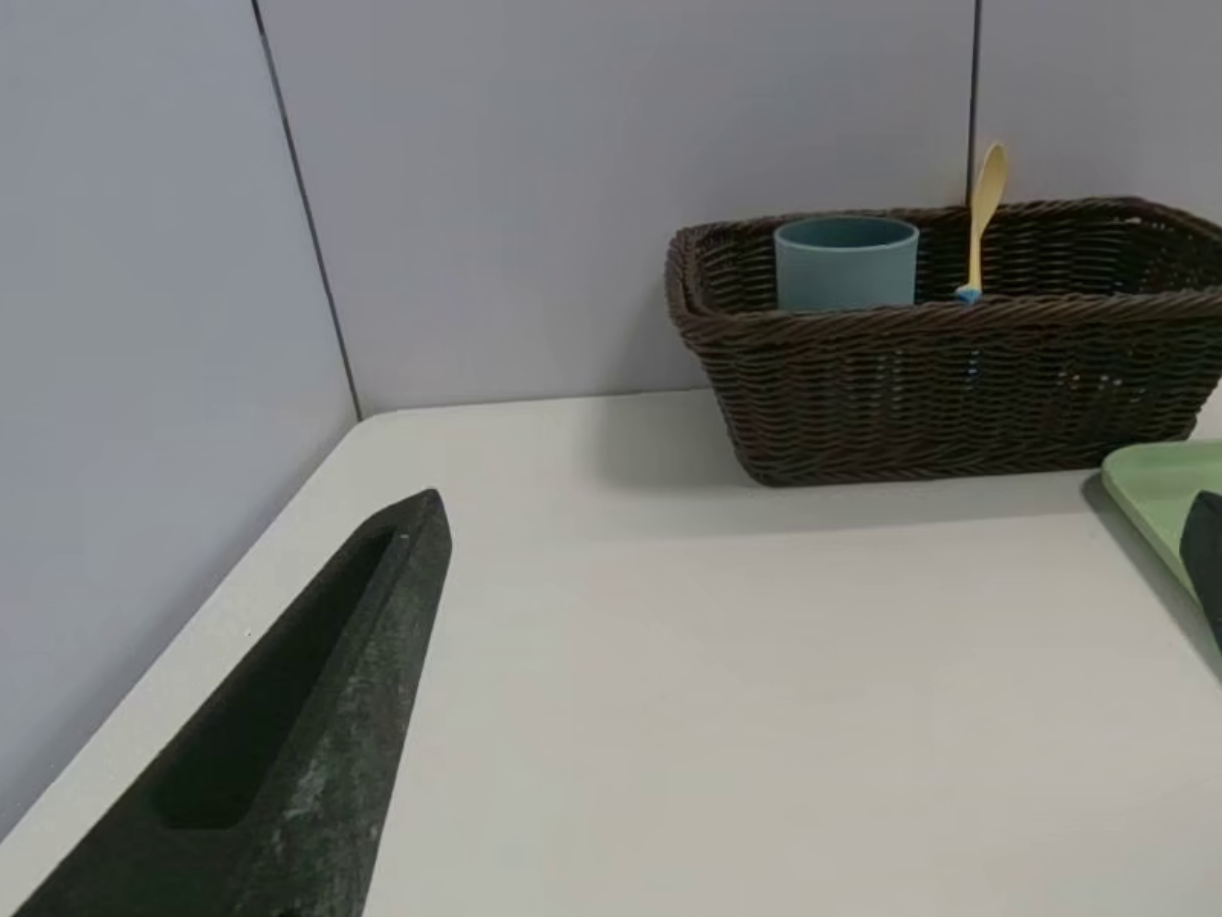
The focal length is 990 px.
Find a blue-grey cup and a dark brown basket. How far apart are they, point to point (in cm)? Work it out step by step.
Blue-grey cup: at (843, 254), depth ≈ 45.7 cm
Dark brown basket: at (940, 387), depth ≈ 47.0 cm
Difference in the image plane ≈ 7.6 cm
Depth difference = 47.0 - 45.7 = 1.3 cm
Distance = √(difference in the image plane² + depth difference²) = √(7.6² + 1.3²) = 7.7 cm
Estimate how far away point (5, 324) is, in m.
0.355
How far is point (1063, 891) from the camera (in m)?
0.277
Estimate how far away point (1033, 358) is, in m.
0.458
